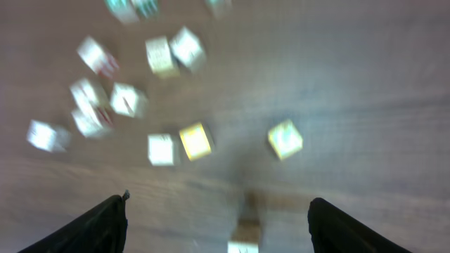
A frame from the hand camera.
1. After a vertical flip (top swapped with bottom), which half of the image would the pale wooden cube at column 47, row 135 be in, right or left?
left
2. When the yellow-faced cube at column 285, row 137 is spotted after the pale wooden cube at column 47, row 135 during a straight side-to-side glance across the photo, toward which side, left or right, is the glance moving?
right
